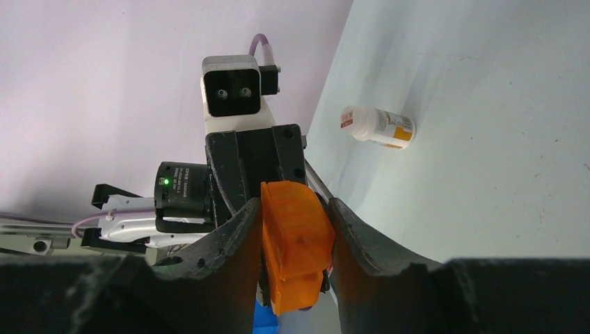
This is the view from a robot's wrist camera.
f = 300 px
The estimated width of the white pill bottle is 4.7 centimeters.
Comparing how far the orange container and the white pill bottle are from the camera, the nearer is the orange container.
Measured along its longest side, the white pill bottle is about 11.2 centimeters.
